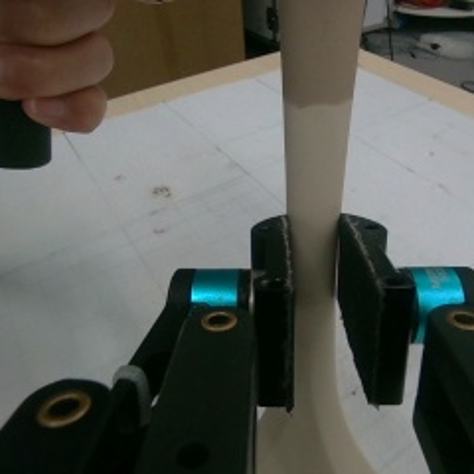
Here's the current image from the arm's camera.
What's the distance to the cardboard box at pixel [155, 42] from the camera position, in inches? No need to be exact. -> 69
